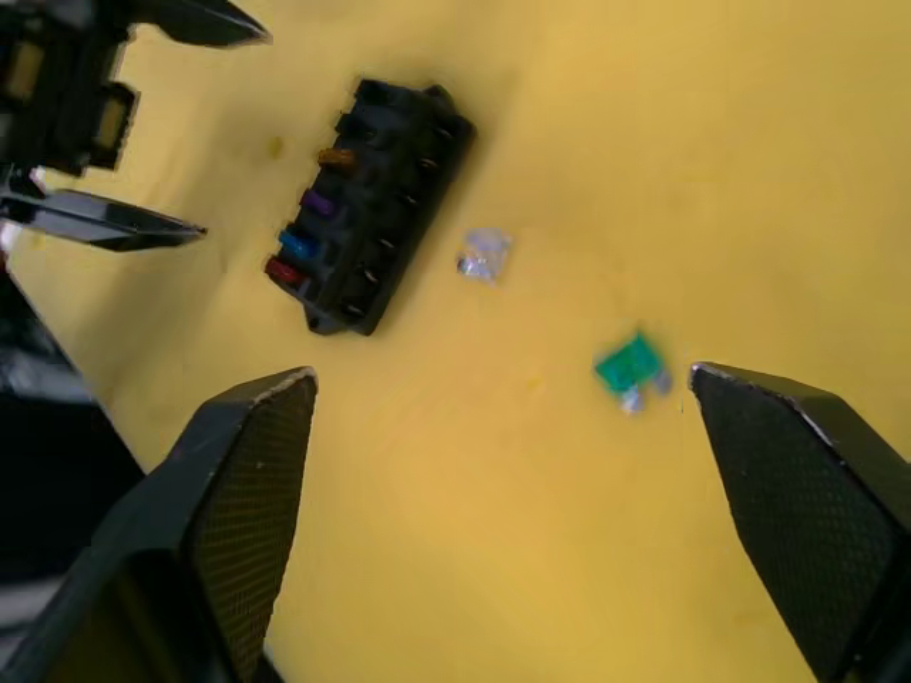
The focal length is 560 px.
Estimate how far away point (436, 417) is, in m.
0.201
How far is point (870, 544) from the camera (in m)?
0.060
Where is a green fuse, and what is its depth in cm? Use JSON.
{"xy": [634, 366], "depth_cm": 16.3}
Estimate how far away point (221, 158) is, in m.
0.304
